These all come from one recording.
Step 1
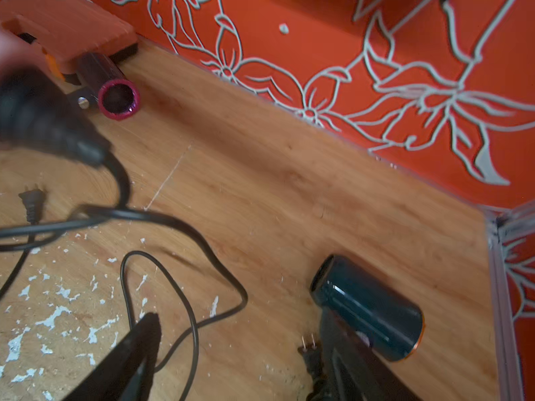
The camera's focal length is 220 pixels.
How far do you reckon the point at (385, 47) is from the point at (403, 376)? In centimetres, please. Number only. 47.1
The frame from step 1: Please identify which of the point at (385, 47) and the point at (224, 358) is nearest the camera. point at (224, 358)
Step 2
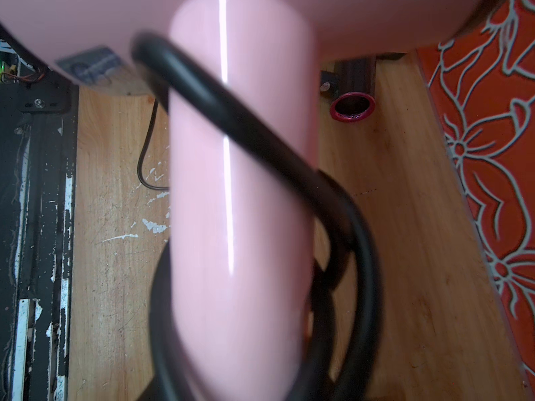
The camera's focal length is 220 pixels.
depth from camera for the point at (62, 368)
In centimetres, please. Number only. 26.7
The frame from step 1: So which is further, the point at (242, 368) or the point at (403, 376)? point at (403, 376)
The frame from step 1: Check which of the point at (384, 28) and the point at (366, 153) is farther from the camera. point at (366, 153)
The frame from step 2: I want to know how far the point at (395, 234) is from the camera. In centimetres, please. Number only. 44.4
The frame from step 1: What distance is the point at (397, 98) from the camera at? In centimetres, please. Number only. 46.0
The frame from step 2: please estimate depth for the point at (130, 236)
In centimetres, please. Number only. 32.0
